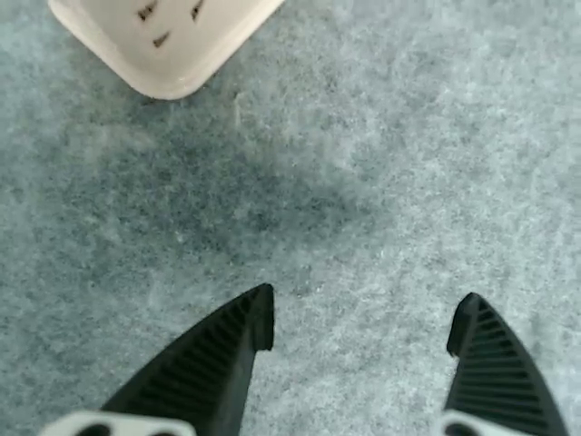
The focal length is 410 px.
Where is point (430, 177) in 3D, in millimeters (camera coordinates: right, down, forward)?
(53, -16, 165)

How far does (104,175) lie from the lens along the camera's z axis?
15.8cm

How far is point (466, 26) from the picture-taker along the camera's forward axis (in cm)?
17.1

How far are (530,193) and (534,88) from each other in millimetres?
44

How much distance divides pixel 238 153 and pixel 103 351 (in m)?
0.09

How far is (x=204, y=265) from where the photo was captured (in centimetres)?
15.8

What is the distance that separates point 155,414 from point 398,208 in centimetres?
11.7

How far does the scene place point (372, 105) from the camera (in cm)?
16.6

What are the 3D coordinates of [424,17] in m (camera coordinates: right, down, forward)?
(0.052, -0.083, 0.170)

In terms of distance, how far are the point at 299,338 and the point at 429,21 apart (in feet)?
0.46

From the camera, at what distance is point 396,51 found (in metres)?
0.17

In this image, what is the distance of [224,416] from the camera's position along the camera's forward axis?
0.262ft

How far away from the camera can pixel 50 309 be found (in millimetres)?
153

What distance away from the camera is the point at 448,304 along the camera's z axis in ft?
0.53
